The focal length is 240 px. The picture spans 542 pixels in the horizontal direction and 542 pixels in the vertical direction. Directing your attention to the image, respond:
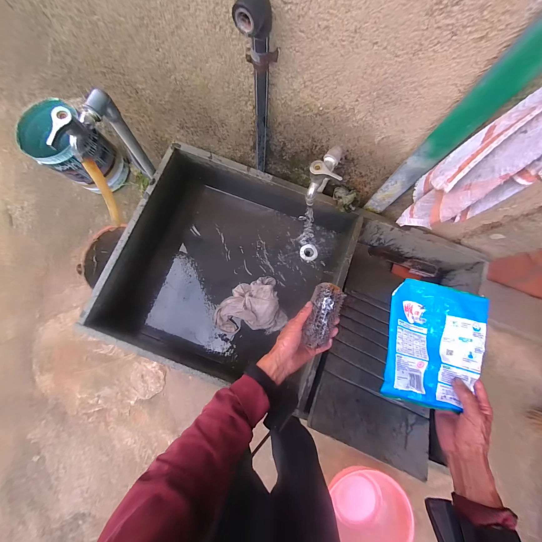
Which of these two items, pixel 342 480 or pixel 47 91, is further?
pixel 47 91

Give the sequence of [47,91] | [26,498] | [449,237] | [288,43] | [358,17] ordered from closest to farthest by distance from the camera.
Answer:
[358,17]
[288,43]
[449,237]
[26,498]
[47,91]

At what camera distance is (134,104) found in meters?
0.657

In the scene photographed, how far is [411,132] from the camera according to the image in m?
0.429

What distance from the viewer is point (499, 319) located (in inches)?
55.48

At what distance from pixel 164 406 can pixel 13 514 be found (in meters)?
0.760

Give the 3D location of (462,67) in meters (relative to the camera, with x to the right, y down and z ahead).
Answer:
(0.250, -0.266, 0.316)

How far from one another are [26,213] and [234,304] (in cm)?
148.1

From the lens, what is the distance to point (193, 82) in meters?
0.510

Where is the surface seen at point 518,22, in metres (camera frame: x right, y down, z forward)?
(0.267, -0.268, 0.261)

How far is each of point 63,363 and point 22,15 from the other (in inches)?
51.38

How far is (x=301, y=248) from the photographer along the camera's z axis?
0.810m

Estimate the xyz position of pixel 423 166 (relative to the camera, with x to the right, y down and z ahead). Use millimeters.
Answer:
(298, -204, 473)

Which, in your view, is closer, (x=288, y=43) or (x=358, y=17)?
(x=358, y=17)

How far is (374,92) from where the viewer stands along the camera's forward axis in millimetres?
387

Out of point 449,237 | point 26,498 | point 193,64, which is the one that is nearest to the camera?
point 193,64

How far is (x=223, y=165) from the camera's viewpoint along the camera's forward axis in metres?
0.689

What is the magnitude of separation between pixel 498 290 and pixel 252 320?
151.5 cm

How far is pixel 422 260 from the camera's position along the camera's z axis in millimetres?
768

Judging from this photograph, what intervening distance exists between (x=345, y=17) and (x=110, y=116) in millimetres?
430

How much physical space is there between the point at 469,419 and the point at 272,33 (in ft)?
2.212

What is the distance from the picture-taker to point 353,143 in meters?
0.498

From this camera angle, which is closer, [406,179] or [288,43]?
[288,43]
